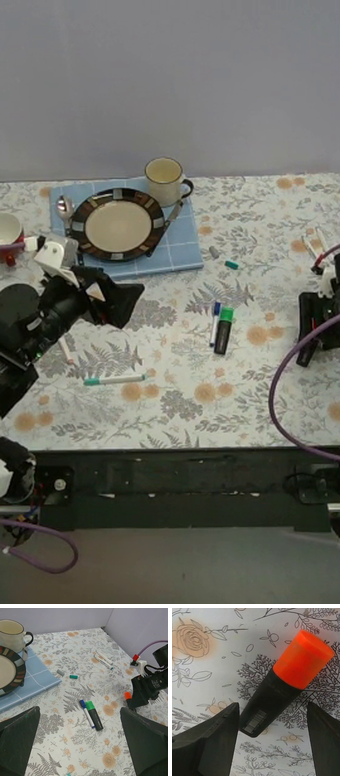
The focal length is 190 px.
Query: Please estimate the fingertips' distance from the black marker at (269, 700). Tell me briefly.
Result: Roughly 0.016 meters.
